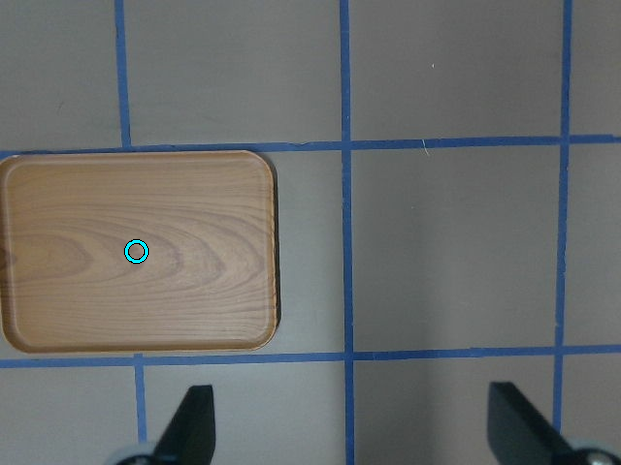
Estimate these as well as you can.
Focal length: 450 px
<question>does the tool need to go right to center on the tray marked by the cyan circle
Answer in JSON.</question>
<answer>{"estimate": false}</answer>
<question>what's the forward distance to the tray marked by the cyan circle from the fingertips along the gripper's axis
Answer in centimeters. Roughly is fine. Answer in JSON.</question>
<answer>{"estimate_cm": 35}</answer>
